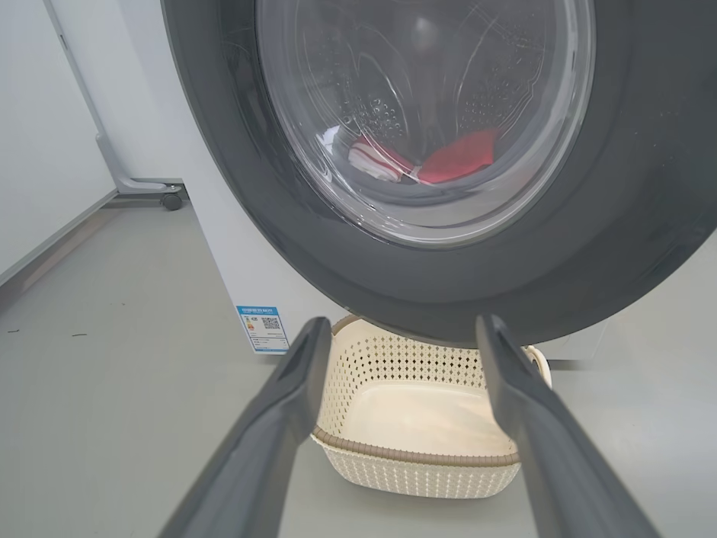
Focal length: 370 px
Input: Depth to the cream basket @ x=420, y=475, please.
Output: 400 mm
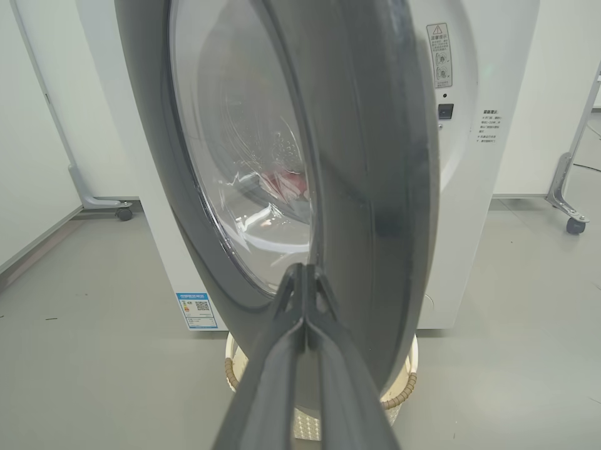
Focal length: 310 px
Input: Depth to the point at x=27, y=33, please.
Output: 938 mm
